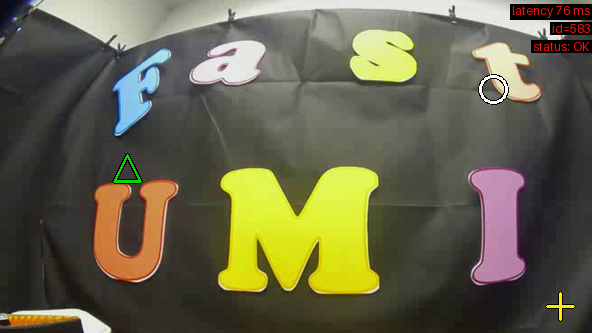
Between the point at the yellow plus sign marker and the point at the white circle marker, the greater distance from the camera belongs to the point at the white circle marker.
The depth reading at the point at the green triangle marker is 30 inches.
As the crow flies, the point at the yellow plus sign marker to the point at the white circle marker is 29 inches.
